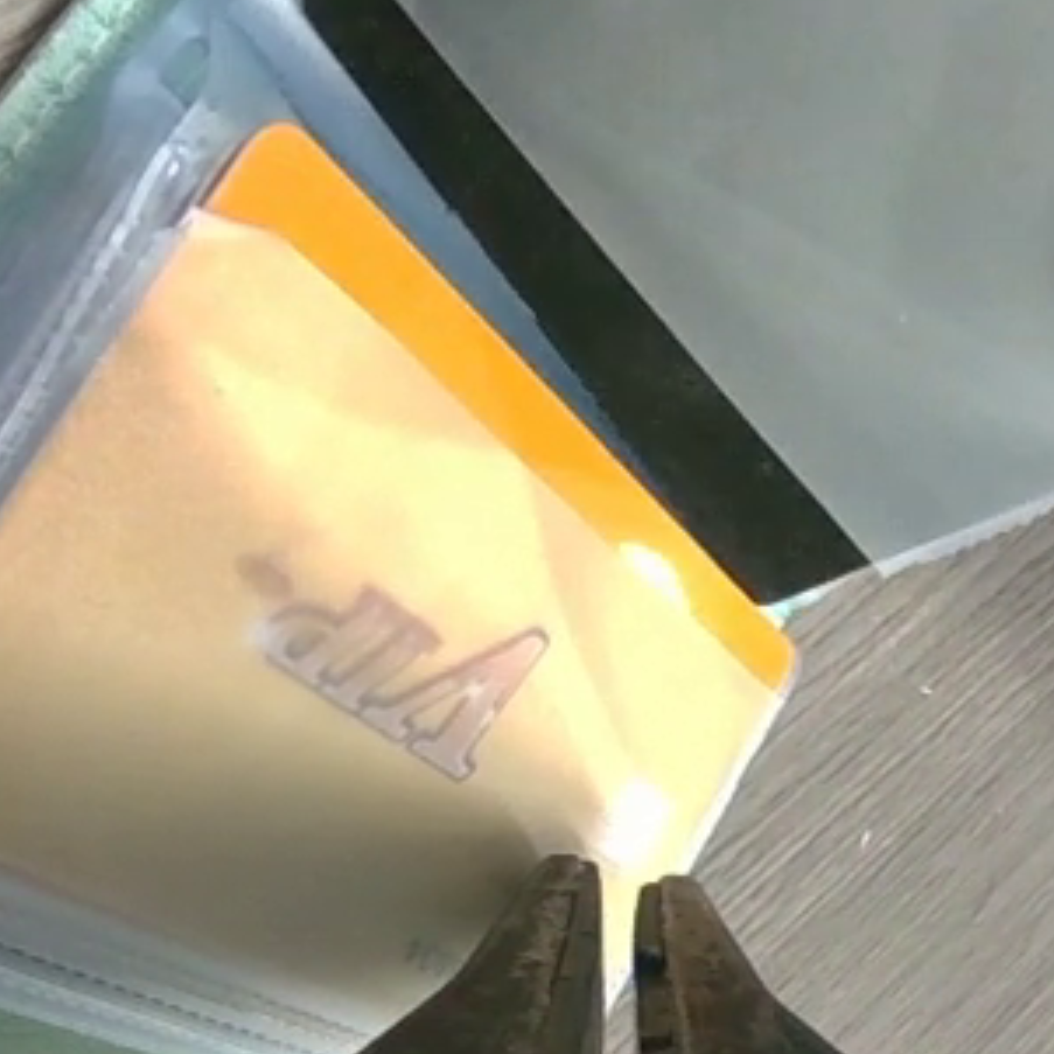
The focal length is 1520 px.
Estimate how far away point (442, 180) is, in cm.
12.2
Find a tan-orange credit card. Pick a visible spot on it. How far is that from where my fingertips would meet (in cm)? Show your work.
Where the fingertips would meet: pixel (608, 891), depth ≈ 14.9 cm
Tan-orange credit card: pixel (341, 656), depth ≈ 12.0 cm
Forward = object depth − fingertip depth = 12.0 − 14.9 = -2.9 cm
Right of the fingertips ≈ -2.1 cm
Down from the fingertips ≈ -2.2 cm
Distance = √(forward² + right² + down²) = √((-2.9)² + (-2.1)² + (-2.2)²) = 4.2 cm
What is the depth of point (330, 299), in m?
0.11
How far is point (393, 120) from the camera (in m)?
0.12
